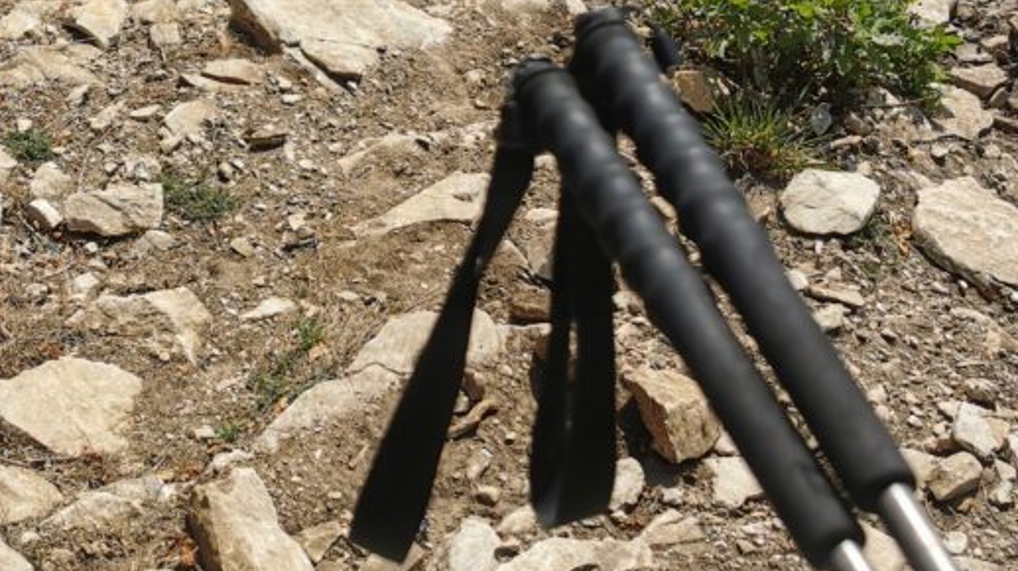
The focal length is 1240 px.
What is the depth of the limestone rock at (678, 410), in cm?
294.1
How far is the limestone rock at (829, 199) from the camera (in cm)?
365.6
